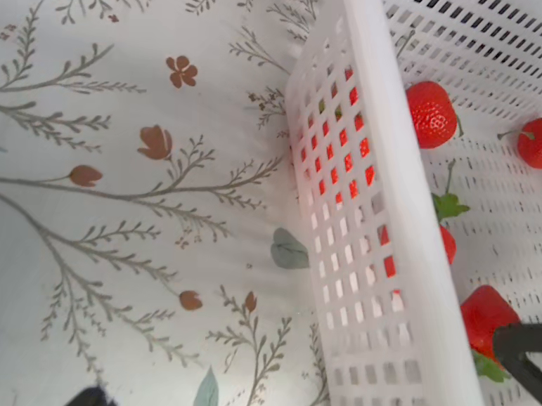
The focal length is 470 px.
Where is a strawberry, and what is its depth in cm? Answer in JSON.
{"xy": [427, 100], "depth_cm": 28.0}
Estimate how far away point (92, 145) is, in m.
0.189
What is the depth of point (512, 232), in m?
0.359
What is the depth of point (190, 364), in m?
0.182
